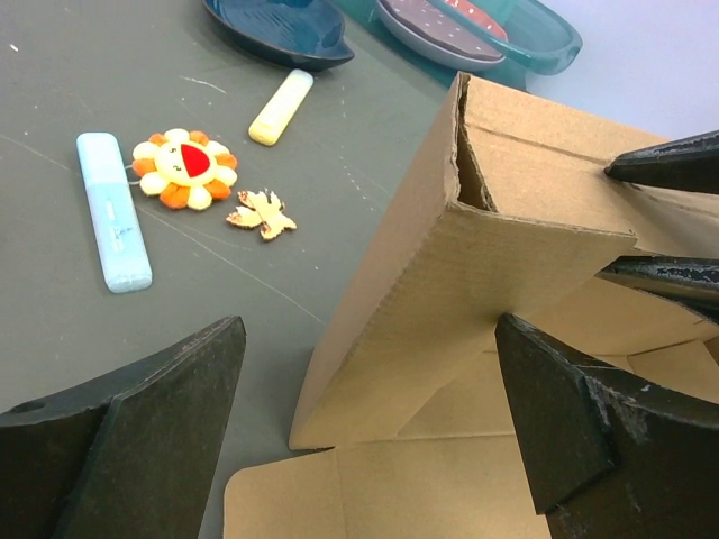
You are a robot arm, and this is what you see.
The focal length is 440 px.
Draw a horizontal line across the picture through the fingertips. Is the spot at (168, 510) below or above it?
below
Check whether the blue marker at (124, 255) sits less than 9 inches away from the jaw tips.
yes
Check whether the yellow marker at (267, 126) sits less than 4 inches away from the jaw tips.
no
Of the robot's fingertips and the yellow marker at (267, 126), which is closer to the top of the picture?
the yellow marker at (267, 126)
